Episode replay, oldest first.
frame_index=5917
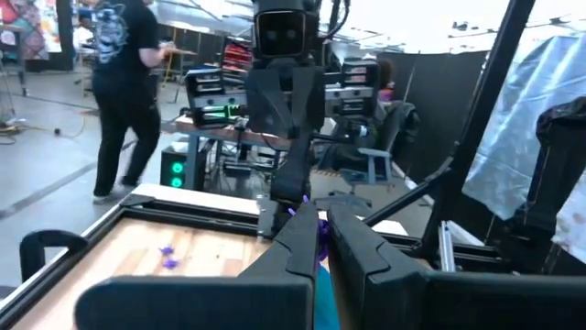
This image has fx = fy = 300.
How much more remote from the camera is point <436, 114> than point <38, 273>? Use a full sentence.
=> Point <436, 114> is farther from the camera than point <38, 273> by 2.95 m.
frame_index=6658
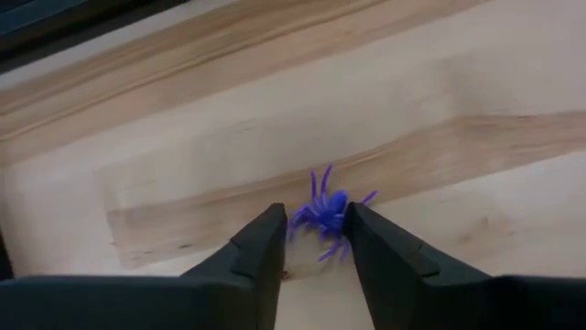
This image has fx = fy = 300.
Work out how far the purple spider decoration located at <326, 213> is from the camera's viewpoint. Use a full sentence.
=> The camera is separated from the purple spider decoration located at <326, 213> by 0.10 m.
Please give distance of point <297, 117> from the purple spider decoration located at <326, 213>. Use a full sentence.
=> The direct distance between point <297, 117> and the purple spider decoration located at <326, 213> works out to 0.03 m.
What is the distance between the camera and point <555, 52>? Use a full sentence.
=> Relative to the camera, point <555, 52> sits at a depth of 0.09 m.
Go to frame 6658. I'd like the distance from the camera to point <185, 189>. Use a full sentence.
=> Along the camera's viewing axis, point <185, 189> is 0.11 m out.
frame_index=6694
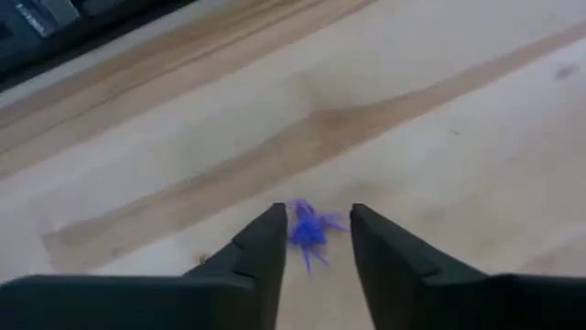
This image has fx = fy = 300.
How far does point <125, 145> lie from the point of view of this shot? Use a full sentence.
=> Judging by eye, point <125, 145> is 0.14 m from the camera.
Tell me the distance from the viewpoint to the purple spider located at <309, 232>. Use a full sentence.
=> Judging by eye, the purple spider located at <309, 232> is 0.14 m from the camera.
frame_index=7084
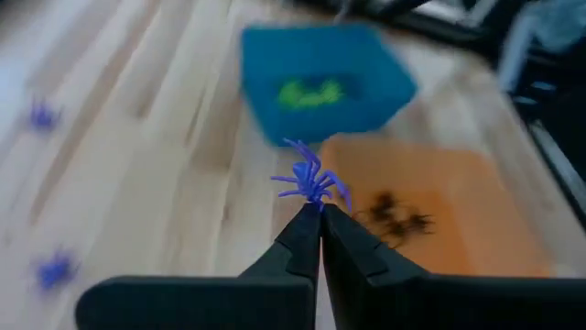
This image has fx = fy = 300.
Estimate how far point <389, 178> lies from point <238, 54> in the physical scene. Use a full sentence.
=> Point <238, 54> and point <389, 178> sit about 0.25 m from each other.
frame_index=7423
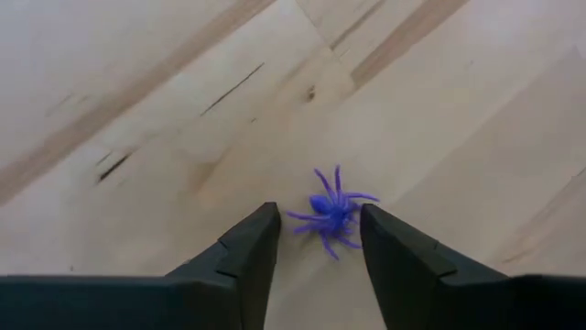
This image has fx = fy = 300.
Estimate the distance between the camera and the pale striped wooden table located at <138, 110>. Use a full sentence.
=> The pale striped wooden table located at <138, 110> lies at roughly 0.10 m from the camera.
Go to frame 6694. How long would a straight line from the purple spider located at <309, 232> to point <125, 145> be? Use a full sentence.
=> The estimated distance from point <125, 145> to the purple spider located at <309, 232> is 0.09 m.
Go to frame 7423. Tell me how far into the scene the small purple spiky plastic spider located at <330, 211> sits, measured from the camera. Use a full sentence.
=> From the lens, the small purple spiky plastic spider located at <330, 211> is about 0.11 m away.
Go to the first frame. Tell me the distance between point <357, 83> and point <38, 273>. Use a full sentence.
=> Point <357, 83> and point <38, 273> sit about 0.56 m from each other.
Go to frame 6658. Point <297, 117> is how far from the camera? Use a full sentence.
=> The distance between the lens and point <297, 117> is 0.10 m.
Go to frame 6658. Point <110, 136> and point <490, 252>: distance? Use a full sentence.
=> The distance of point <110, 136> from point <490, 252> is about 0.14 m.
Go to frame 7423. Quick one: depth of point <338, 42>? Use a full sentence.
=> The distance from the camera to point <338, 42> is 0.11 m.
